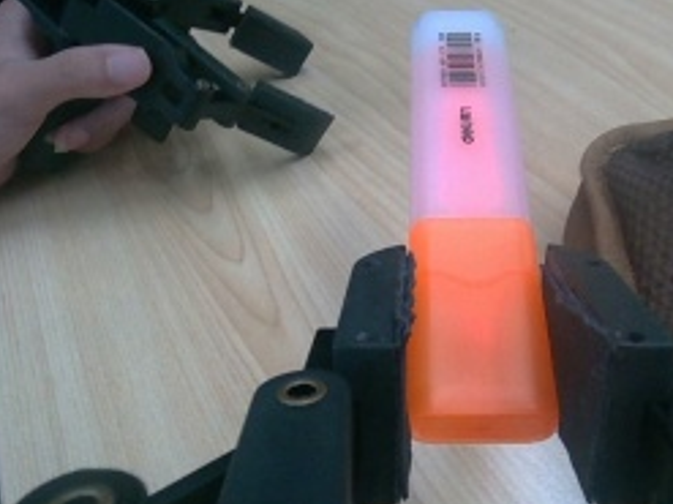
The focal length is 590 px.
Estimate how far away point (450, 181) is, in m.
0.117
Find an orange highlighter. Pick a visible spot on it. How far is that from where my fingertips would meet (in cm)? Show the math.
Where the fingertips would meet: at (473, 295), depth ≈ 11.2 cm
Orange highlighter: at (480, 388), depth ≈ 8.6 cm
Ahead = object depth − fingertip depth = 8.6 − 11.2 = -2.6 cm
Right of the fingertips ≈ -0.1 cm
Down from the fingertips ≈ 1.2 cm
Straight-line distance = √(ahead² + right² + down²) = √((-2.6)² + (-0.1)² + 1.2²) = 2.9 cm
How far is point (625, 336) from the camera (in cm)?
7.3
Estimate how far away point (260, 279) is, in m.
0.236
